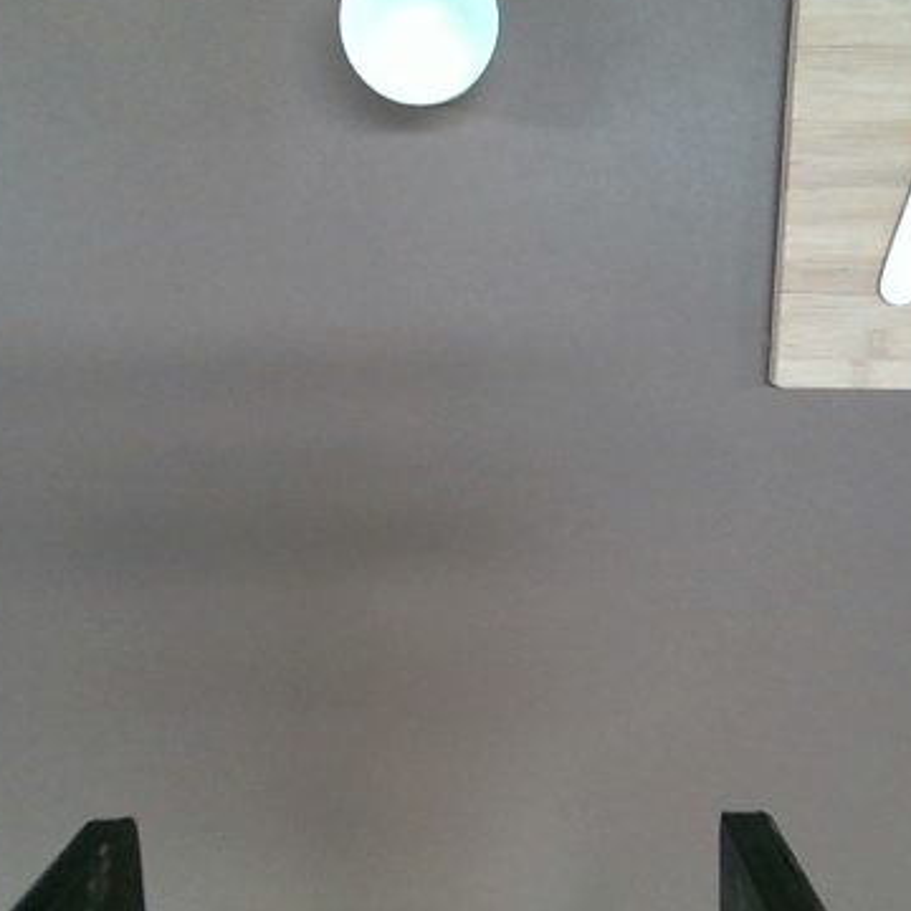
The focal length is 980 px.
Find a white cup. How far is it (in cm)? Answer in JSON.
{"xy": [418, 13], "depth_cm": 48.9}
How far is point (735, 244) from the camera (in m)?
0.564
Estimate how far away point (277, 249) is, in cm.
57.5
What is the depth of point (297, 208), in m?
0.570
